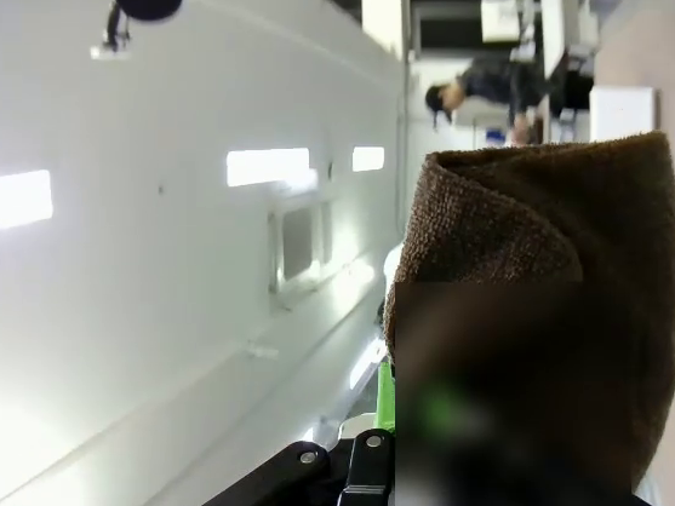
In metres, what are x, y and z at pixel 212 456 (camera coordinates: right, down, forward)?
(-0.729, 1.202, 2.346)

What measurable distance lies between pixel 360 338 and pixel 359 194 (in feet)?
4.72

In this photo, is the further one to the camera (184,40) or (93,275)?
(184,40)

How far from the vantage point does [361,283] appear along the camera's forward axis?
14.339ft

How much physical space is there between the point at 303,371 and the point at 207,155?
1.87 meters

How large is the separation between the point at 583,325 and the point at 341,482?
80 mm

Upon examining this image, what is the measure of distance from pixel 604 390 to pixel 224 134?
98.04 inches

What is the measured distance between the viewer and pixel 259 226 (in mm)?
2751

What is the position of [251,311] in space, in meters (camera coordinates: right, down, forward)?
(-0.538, 0.368, 2.717)

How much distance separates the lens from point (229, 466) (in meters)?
2.50

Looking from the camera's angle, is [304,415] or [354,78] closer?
[304,415]

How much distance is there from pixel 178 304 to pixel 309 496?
217.9 centimetres

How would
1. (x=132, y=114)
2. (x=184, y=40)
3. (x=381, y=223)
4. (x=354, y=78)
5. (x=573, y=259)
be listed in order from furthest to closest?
(x=381, y=223) → (x=354, y=78) → (x=184, y=40) → (x=132, y=114) → (x=573, y=259)

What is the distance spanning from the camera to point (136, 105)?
1785 millimetres

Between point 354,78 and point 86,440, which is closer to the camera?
point 86,440

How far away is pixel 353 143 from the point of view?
13.168 feet

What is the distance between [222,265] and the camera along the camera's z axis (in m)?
2.44

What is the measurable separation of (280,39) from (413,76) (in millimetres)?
2821

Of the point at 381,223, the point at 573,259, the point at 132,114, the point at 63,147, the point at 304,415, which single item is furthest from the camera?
the point at 381,223

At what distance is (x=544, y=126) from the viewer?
1999 millimetres

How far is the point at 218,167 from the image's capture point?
235.9cm

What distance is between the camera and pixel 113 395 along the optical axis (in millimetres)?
1719

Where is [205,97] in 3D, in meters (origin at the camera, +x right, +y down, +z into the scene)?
(-0.705, -0.839, 2.209)
